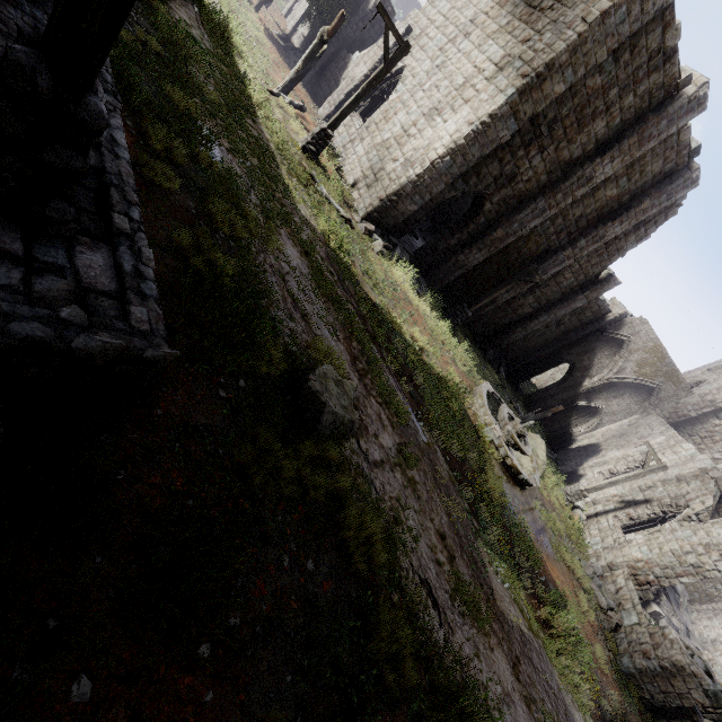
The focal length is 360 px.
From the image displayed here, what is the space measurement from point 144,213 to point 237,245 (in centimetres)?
169

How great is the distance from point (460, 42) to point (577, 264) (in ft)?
40.8

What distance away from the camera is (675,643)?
35.1 feet

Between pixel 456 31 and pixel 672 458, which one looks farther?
pixel 672 458

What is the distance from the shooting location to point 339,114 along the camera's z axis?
41.9 feet

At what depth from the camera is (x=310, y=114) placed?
59.7 feet

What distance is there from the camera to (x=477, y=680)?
5383 millimetres

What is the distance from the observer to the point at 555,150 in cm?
1430

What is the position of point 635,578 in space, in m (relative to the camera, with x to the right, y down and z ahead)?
(11.05, 8.74, 14.52)

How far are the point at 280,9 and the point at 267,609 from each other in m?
43.5

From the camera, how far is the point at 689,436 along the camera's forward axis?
25.5m

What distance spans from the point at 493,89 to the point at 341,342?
37.1 feet

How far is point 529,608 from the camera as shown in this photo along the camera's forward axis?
8.05 metres

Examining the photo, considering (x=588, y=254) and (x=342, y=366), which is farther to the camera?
(x=588, y=254)

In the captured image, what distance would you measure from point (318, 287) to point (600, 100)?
43.2ft

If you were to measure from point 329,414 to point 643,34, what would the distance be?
15931 mm

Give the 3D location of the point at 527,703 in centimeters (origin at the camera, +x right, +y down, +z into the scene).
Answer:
(288, 592, 624)

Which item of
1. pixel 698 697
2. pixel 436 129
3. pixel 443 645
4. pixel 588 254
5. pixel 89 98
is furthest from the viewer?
pixel 588 254

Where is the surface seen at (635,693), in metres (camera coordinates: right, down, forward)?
(8.00, 9.67, 10.51)

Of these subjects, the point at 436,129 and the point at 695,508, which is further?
the point at 695,508

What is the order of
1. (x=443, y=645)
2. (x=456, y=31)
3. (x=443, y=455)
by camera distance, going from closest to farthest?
(x=443, y=645) → (x=443, y=455) → (x=456, y=31)

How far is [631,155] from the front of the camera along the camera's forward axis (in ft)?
48.1

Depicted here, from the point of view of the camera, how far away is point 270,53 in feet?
61.0
